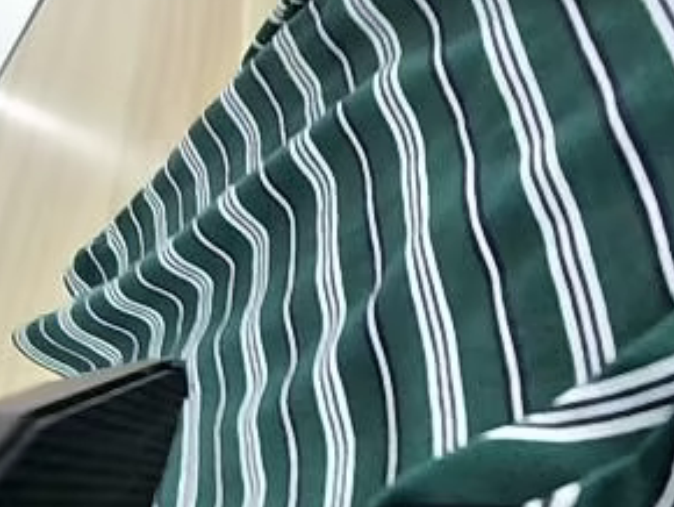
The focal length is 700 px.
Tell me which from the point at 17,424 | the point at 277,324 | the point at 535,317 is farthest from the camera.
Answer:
the point at 277,324

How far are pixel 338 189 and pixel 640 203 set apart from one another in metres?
0.10

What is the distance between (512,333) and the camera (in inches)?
5.48

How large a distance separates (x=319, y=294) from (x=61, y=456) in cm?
12.8

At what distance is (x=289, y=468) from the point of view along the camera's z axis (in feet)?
0.59

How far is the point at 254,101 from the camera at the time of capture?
0.885 feet

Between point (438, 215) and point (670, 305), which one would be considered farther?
point (438, 215)

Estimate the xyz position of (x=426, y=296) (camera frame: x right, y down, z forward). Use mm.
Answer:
(21, 10, 161)

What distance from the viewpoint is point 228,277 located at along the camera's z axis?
0.25 metres

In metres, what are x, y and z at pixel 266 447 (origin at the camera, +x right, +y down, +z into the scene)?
(-0.019, 0.053, 0.193)

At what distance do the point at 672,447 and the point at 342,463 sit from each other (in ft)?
0.28

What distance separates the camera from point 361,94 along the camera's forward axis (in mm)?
212

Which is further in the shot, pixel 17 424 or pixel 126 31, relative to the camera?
pixel 126 31

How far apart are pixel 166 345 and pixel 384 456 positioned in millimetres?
141

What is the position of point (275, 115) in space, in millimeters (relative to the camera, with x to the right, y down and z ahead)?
(-21, -48, 257)

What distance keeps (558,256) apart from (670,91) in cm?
3.8

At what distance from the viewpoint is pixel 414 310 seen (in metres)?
0.16

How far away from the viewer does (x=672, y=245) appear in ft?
0.39

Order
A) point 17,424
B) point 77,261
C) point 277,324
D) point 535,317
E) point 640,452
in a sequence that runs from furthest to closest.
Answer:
point 77,261 > point 277,324 > point 535,317 > point 640,452 > point 17,424

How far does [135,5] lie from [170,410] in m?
0.45

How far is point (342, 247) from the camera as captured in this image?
0.20 meters

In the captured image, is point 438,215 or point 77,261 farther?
point 77,261

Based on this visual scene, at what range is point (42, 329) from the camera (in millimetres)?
340
